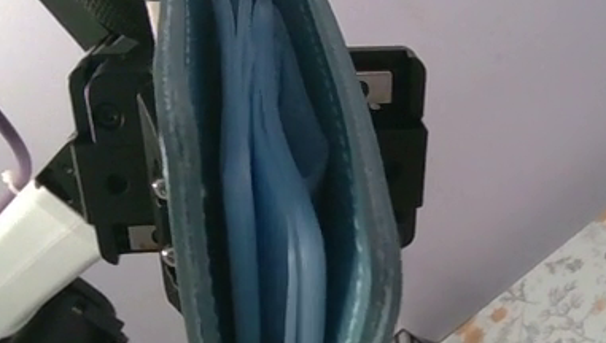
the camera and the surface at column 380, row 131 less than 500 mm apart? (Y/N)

Y

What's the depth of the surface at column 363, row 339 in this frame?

82 mm

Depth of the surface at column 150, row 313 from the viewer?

861 mm

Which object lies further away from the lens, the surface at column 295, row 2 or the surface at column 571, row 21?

The surface at column 571, row 21

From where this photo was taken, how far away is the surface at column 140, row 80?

183 mm

